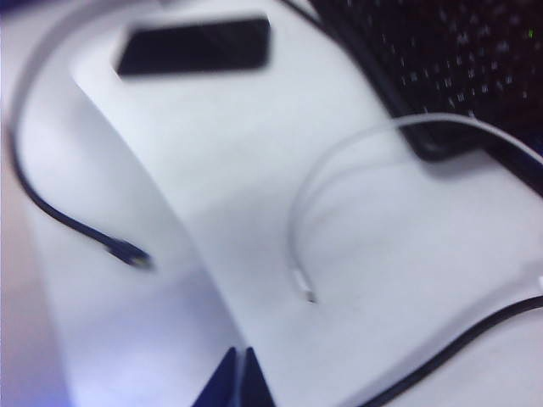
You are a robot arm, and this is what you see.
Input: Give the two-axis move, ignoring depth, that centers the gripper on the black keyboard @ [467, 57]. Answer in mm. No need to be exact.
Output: 164 millimeters right, 15 millimeters up
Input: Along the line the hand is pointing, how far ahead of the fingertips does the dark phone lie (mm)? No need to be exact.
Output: 387 millimeters
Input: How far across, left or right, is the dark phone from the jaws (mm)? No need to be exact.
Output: 57 millimeters left
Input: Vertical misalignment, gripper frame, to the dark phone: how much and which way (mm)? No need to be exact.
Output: 6 millimeters up
